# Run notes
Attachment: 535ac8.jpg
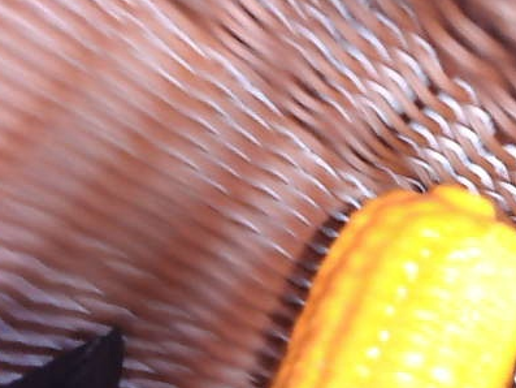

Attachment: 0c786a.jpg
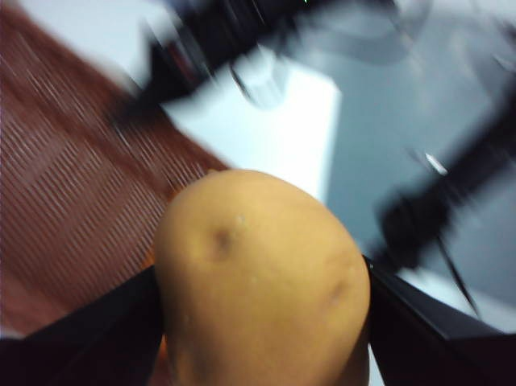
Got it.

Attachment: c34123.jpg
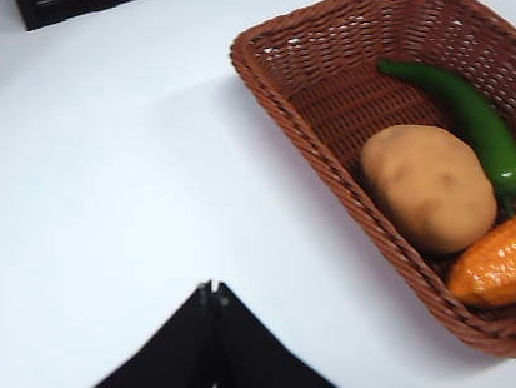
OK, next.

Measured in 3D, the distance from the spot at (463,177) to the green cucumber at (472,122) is 8 cm.
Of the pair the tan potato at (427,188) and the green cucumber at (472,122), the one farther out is the green cucumber.
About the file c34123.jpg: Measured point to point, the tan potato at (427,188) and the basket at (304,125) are 9 cm apart.
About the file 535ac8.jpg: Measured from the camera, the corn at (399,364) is 8 cm away.
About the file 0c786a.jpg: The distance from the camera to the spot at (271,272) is 9 cm.
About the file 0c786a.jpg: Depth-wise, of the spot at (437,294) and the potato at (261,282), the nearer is the potato at (261,282).
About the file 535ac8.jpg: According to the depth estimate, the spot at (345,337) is 9 cm from the camera.
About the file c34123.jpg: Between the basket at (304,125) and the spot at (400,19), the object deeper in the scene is the spot at (400,19).
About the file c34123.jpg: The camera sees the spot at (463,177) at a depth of 34 cm.
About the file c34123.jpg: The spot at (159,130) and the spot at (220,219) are 11 cm apart.
